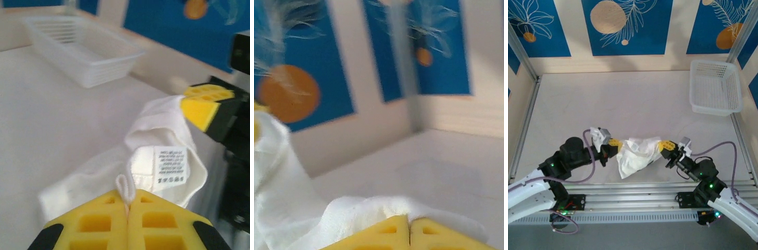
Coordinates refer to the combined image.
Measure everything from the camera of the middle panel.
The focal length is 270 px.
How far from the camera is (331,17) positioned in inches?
32.36

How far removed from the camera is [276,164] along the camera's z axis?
19.0 cm

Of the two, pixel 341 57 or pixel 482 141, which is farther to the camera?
pixel 341 57

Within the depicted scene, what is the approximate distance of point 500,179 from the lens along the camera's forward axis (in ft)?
1.694

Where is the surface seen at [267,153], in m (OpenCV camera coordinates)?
(-0.076, 0.020, 0.191)

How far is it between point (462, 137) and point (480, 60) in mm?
237

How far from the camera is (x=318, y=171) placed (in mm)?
829

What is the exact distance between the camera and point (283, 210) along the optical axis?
0.181 meters

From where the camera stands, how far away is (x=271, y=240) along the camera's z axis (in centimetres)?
17.0

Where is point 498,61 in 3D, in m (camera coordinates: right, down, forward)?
(0.317, -0.167, 0.679)

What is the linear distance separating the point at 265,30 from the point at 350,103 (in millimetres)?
306

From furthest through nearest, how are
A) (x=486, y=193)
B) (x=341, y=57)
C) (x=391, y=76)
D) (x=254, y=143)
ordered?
(x=391, y=76)
(x=341, y=57)
(x=486, y=193)
(x=254, y=143)

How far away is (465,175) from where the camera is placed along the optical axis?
1.863ft

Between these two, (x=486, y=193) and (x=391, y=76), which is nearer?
(x=486, y=193)

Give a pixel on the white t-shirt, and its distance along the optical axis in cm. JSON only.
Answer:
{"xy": [266, 203], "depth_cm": 18.3}

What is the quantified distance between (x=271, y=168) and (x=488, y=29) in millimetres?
670

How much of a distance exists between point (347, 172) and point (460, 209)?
0.375 m

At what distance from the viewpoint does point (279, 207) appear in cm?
18.2
